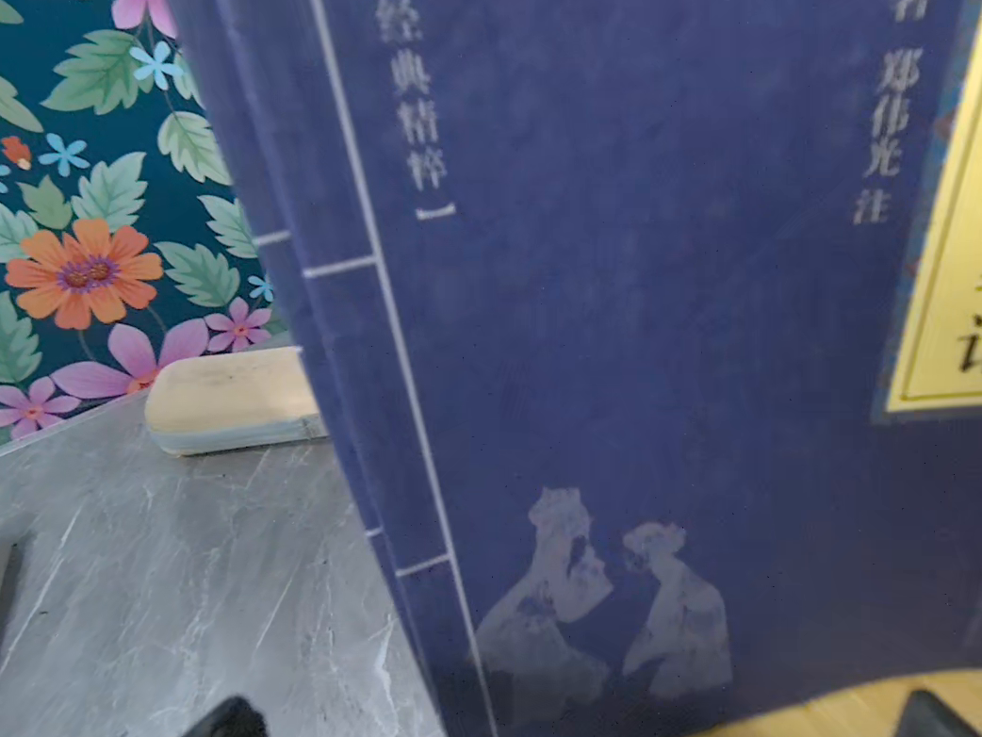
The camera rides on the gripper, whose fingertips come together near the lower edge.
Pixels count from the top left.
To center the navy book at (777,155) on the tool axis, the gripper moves 0.029 meters right and 0.072 meters up.
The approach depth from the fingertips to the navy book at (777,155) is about 0.026 meters.
